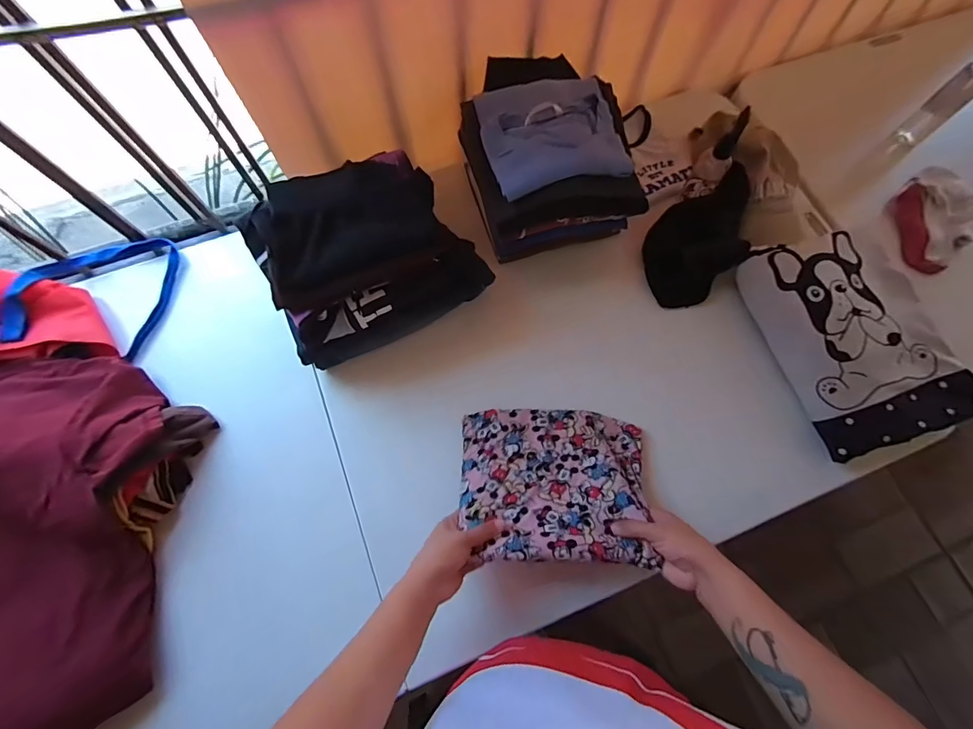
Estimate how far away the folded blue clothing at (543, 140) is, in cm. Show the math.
Endpoints: (483, 148), (613, 118)
True size ≈ 18.6 cm
Size in the image = √((613 − 483)² + (148 − 118)²) = 133 px
Focal length ≈ 430 px
Distance from the camera = focal length × true size ÷ size in the image = 430 × 18.6 ÷ 133 = 60.1 cm
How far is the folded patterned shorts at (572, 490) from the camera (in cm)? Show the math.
Endpoints: (458, 506), (648, 507)
True size ≈ 25.3 cm
Size in the image = √((648 − 458)² + (507 − 506)²) = 190 px
Distance from the camera = focal length × true size ÷ size in the image = 430 × 25.3 ÷ 190 = 57.3 cm
